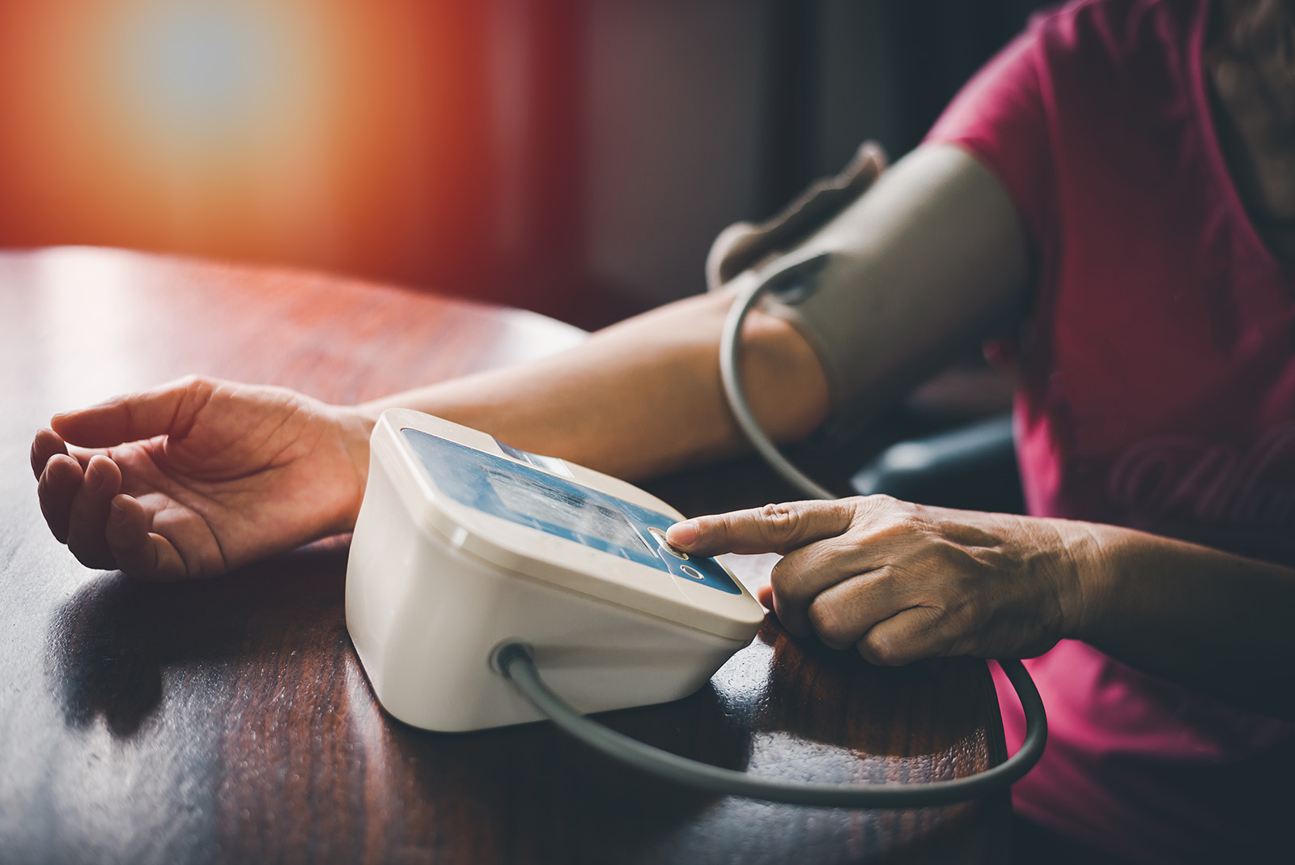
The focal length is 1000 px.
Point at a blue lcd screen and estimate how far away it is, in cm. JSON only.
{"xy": [558, 508], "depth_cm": 31.5}
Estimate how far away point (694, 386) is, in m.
0.460
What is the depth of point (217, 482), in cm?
37.3
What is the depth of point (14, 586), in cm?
33.9
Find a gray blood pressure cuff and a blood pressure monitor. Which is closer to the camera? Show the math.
Gray blood pressure cuff: at (887, 270), depth ≈ 48.6 cm
Blood pressure monitor: at (524, 584), depth ≈ 27.6 cm
Comparison: 27.6 < 48.6
Answer: blood pressure monitor
